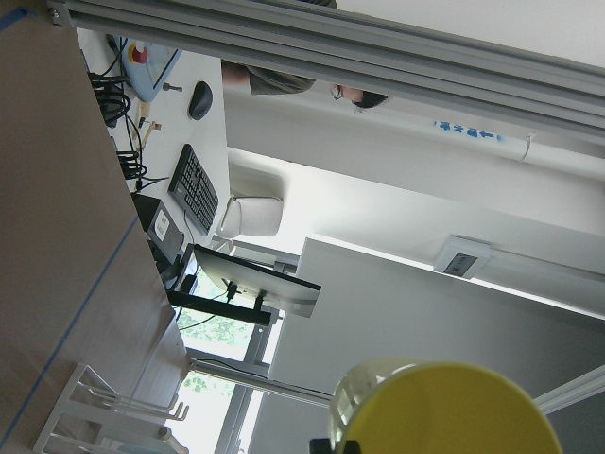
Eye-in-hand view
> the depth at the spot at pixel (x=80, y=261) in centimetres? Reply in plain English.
Roughly 62.1 cm.
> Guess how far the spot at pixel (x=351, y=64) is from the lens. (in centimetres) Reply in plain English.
41.4 cm, roughly.
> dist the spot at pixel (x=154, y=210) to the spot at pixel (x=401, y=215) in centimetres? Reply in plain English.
About 181.6 cm apart.
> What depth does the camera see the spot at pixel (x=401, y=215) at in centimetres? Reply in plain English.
About 252.1 cm from the camera.
